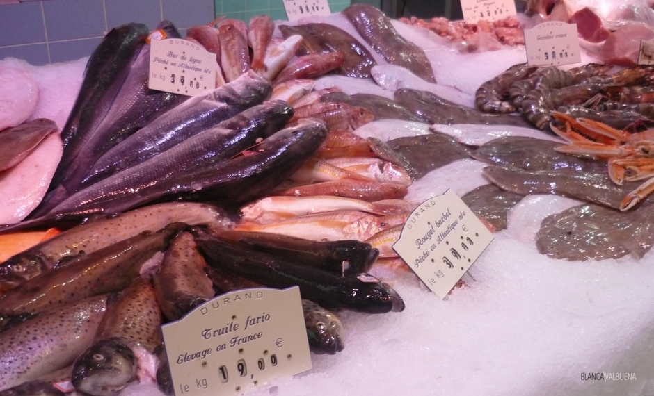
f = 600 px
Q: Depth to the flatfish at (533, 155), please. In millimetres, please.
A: 1001 mm.
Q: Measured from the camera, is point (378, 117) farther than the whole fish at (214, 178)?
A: Yes.
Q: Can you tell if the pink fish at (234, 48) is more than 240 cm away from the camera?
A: No.
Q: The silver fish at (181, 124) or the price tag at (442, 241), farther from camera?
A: The silver fish.
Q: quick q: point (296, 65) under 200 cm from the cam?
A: Yes.
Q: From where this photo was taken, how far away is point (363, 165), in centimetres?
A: 96.0 cm.
